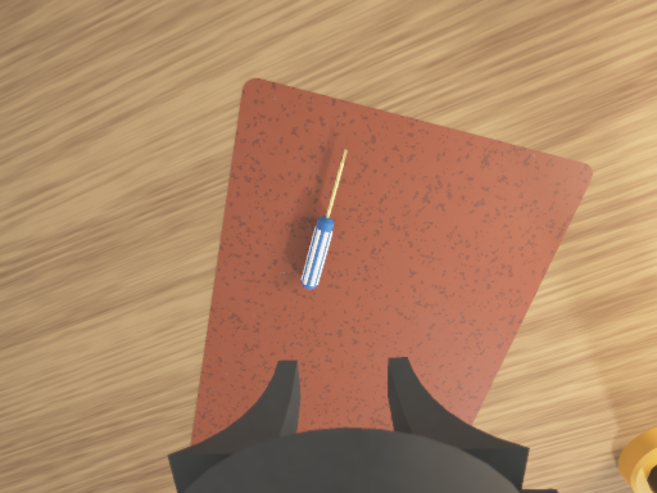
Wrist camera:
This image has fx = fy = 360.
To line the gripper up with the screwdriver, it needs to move 13 millimeters to the left.
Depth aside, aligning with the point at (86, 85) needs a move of 186 millimeters to the left and 108 millimeters up.
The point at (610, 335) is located 334 millimeters from the end effector's fingertips.
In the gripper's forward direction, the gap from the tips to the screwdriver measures 170 millimeters.
